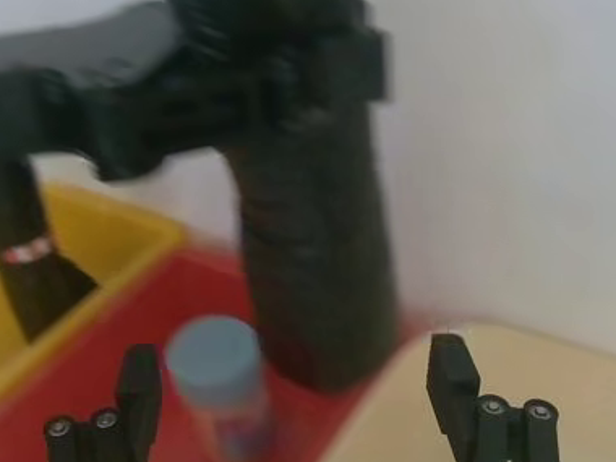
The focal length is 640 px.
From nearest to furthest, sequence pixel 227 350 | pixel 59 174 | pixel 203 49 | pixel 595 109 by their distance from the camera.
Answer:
pixel 203 49, pixel 595 109, pixel 227 350, pixel 59 174

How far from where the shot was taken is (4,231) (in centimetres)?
39.4

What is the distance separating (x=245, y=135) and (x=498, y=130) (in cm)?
17.3

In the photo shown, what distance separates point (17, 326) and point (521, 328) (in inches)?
14.53

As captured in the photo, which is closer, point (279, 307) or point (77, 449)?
point (77, 449)

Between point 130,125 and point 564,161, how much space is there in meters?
0.209

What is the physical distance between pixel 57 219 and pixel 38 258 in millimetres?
116

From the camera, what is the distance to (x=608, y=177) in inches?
11.15

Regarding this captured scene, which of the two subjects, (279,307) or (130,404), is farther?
(279,307)

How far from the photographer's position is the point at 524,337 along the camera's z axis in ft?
1.108

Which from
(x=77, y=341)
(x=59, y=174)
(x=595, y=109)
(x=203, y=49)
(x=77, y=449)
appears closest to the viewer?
(x=77, y=449)

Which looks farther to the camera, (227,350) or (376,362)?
(227,350)

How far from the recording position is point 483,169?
0.316 m

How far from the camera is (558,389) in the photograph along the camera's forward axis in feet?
1.117

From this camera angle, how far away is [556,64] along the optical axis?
0.268 m

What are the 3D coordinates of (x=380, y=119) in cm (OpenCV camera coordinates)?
(3.7, -5.8, 33.4)

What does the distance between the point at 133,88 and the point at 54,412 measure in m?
0.281

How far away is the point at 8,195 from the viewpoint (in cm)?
38.1

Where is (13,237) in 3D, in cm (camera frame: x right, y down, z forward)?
(-19.0, 0.4, 39.9)

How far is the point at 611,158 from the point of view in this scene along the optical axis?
0.911 ft

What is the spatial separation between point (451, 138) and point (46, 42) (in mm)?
199

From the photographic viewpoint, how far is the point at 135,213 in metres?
0.484

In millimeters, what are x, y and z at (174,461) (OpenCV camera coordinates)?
(-81, 140, 379)
